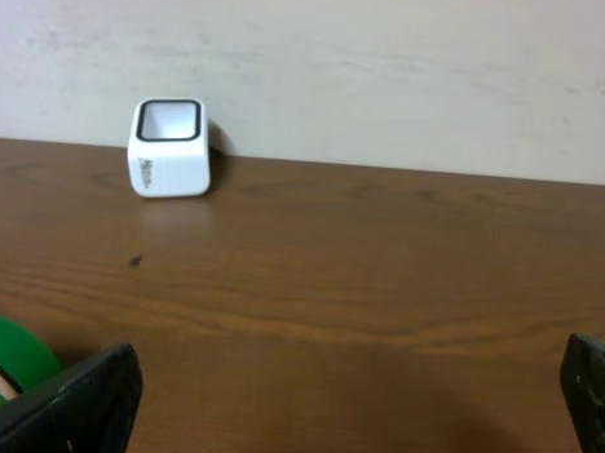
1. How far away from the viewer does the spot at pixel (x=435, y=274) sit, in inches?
15.3 inches
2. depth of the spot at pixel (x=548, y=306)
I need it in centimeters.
35.1 centimeters
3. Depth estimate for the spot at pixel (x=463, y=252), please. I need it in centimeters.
42.1 centimeters
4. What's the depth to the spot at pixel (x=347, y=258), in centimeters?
41.1 centimeters
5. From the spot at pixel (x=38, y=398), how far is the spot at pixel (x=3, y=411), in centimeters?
0.5 centimeters
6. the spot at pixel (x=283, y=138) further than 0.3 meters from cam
yes
